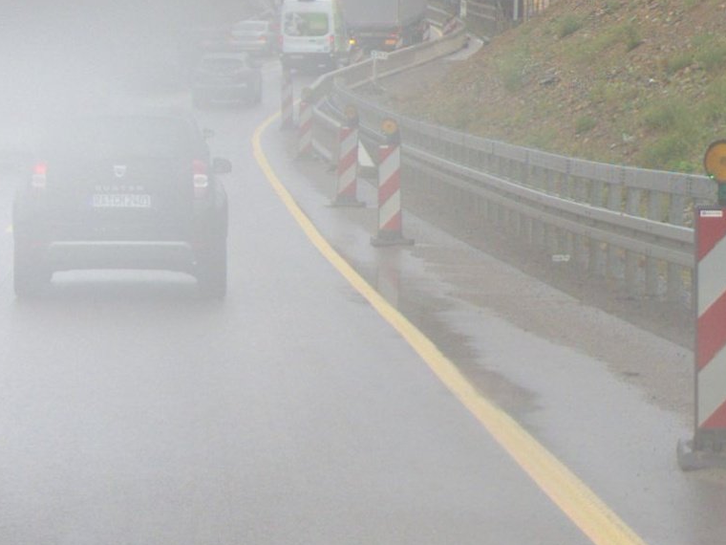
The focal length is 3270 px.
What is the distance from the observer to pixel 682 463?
15.1m

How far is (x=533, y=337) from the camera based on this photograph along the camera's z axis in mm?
15177

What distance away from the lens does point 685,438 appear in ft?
49.5

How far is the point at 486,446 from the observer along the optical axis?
15179 millimetres
